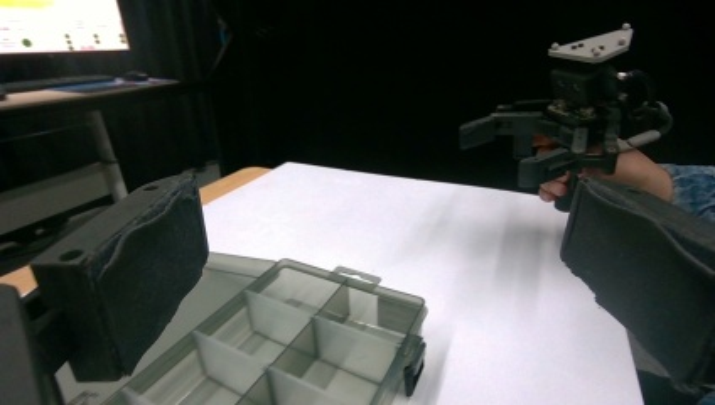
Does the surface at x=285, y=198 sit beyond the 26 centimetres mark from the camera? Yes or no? yes
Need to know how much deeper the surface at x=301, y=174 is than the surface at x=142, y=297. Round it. 57 centimetres
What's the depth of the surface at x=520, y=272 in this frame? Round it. 36 centimetres
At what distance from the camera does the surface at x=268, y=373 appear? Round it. 21 centimetres
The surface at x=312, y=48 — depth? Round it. 122 centimetres
